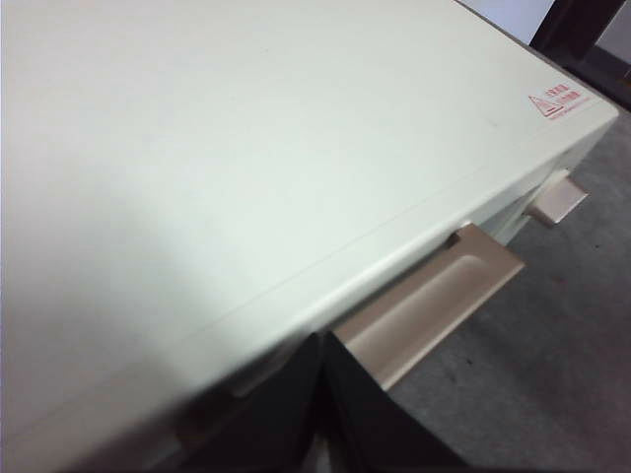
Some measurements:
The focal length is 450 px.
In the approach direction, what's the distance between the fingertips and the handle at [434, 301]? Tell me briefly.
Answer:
1.2 in forward.
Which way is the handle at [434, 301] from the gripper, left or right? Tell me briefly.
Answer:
It's right for the handle at [434, 301].
